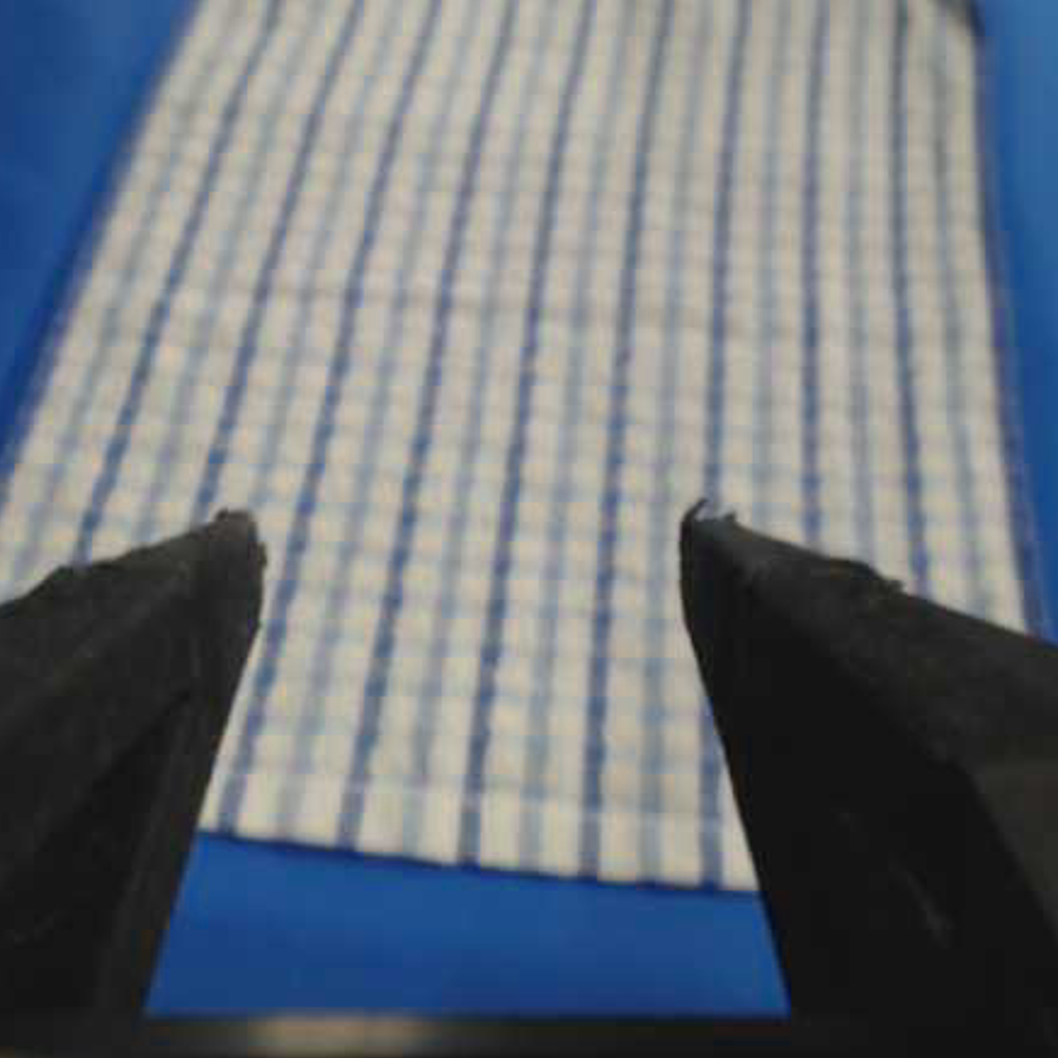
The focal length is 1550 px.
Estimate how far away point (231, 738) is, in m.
0.359
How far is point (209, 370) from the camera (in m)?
0.427
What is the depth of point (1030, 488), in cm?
41.0
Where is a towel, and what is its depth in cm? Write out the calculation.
Location: (498, 253)
Endpoints: (34, 377), (1012, 436)
Apparent size = √((1012 − 34)² + (436 − 377)²) = 980 px
True size ≈ 26.8 cm
Depth = focal length × true size / apparent size = 1550 × 26.8 / 980 = 42.4 cm
